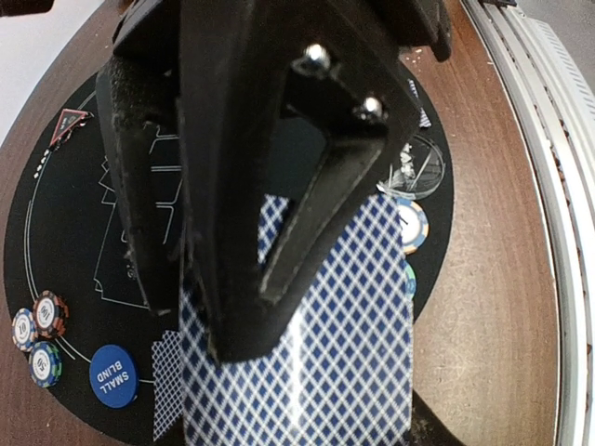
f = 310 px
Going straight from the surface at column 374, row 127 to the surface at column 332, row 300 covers 4 cm.
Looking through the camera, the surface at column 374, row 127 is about 7 cm away.
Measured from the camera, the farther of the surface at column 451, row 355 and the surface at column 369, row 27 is the surface at column 451, row 355.
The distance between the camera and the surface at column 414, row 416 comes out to 7 cm.
